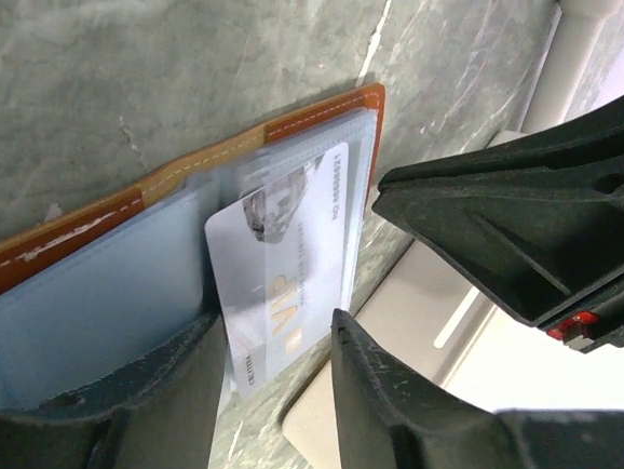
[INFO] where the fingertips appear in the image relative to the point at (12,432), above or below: Above.
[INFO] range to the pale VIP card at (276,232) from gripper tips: 27 mm.
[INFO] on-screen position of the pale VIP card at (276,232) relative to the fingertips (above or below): Above.
